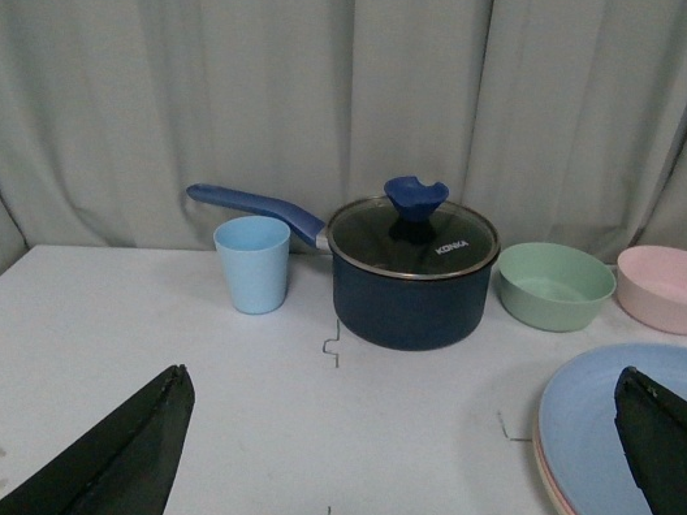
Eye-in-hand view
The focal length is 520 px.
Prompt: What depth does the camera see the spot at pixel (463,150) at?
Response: 55.4 centimeters.

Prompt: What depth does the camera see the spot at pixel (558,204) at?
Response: 59.6 centimeters.

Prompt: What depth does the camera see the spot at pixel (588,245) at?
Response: 63.1 centimeters.

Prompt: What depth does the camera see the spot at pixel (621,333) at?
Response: 53.4 centimeters.

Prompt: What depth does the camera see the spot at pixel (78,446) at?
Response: 7.6 centimeters.

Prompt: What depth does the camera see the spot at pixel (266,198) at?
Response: 57.4 centimeters.

